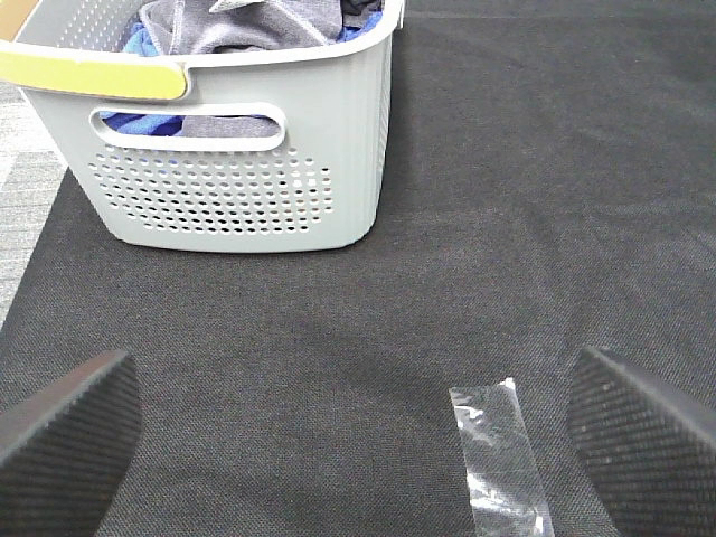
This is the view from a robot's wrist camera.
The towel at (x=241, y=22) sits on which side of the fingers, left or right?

left

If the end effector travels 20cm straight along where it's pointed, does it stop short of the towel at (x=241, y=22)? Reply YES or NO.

YES

